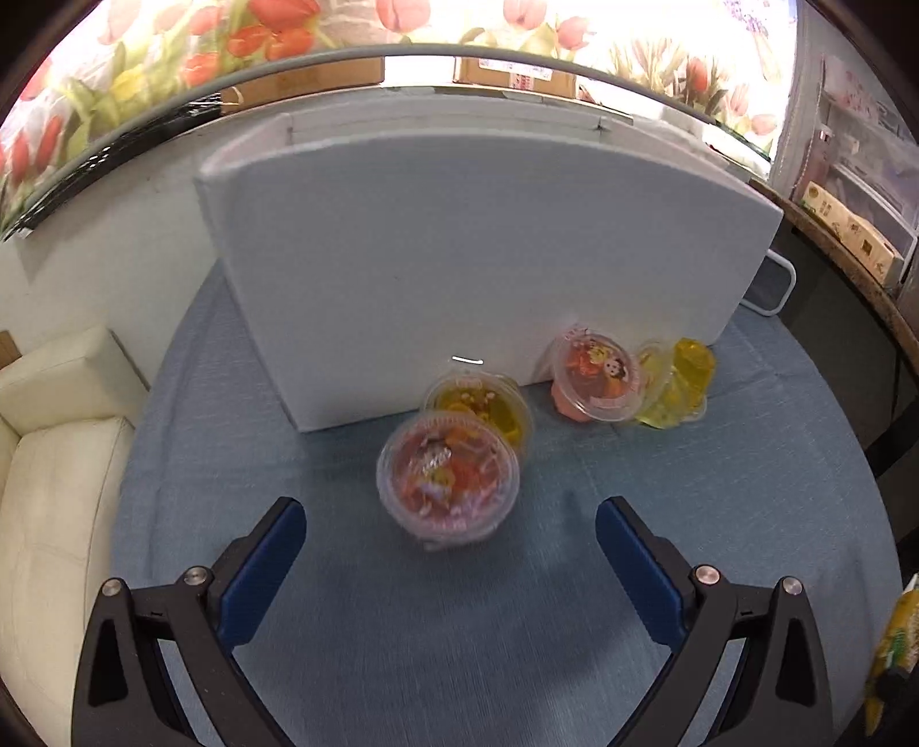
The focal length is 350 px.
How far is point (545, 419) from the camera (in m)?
0.165
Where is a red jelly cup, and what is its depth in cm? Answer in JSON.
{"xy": [448, 480], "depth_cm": 11.3}
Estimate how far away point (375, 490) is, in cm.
13.9
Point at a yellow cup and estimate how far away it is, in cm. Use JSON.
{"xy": [483, 403], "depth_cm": 13.0}
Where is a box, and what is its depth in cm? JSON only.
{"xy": [489, 259], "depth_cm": 11.0}
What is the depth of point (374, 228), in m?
0.091
